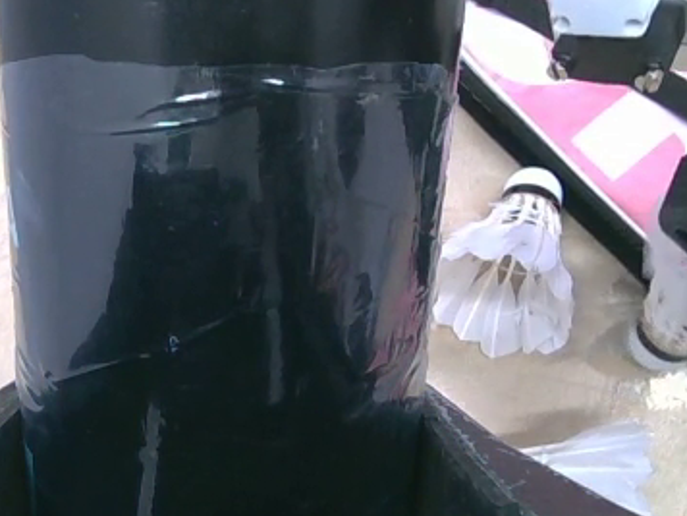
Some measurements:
[INFO] distance camera to the spot at (64, 229) (centimetres): 9.0
[INFO] distance camera to the spot at (244, 286) (centimetres): 8.9
[INFO] distance camera to the spot at (361, 511) (centimetres): 10.8
[INFO] distance camera to the spot at (369, 248) (centimetres): 9.6
[INFO] distance camera to the spot at (583, 229) (centimetres): 36.3
[INFO] distance camera to the spot at (124, 196) (centimetres): 8.6
